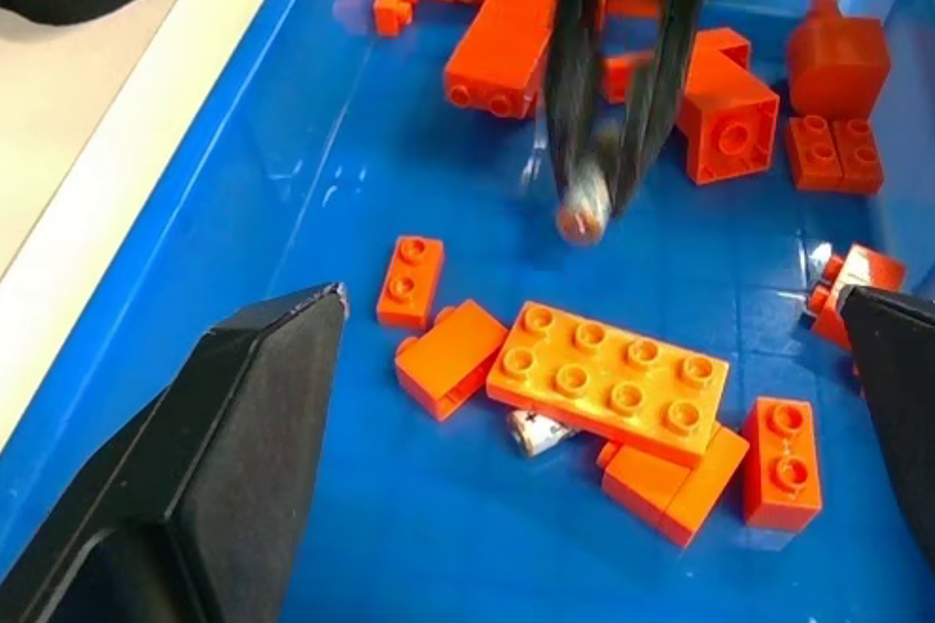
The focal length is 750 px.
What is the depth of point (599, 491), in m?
0.20
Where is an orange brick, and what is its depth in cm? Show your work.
Pixel: (612, 383)
Edge pixels: (504, 346), (715, 416)
Apparent span = √((715 − 504)² + (416 − 346)²) = 222 px
Physical span ≈ 5.6 cm
Depth = focal length × physical span ÷ apparent span = 750 × 5.6 ÷ 222 = 18.9 cm
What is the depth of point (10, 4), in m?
0.32
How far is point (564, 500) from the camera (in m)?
0.20
